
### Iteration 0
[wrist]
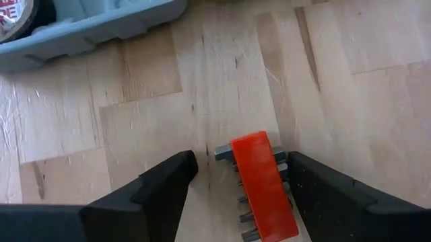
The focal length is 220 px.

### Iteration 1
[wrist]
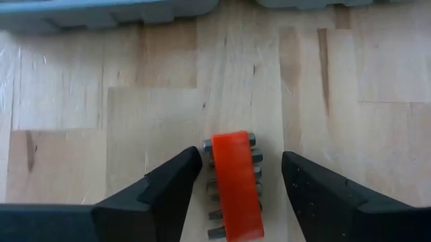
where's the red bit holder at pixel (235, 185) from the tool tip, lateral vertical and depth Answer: 0.2cm to the left, 0.1cm down and 1.9cm back, gripper frame.
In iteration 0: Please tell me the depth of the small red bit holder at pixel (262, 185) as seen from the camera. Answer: The camera is 9.0cm from the small red bit holder at pixel (262, 185).
